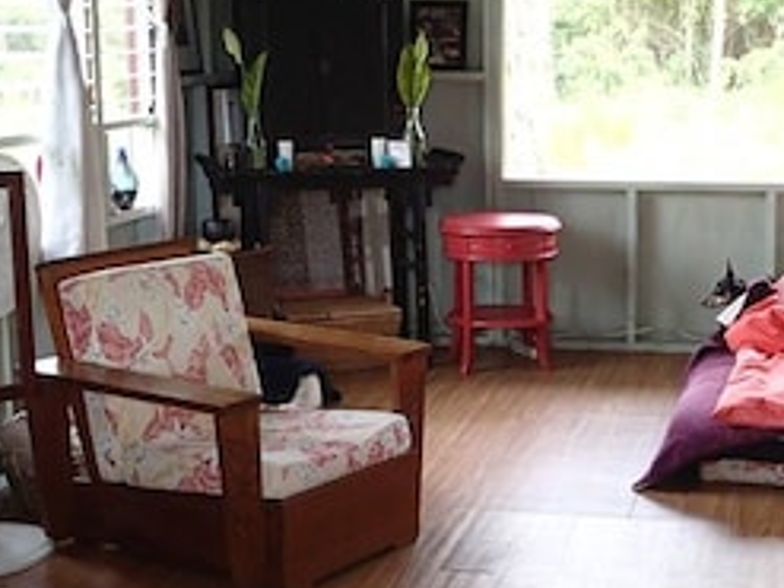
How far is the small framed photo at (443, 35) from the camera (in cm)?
719.5
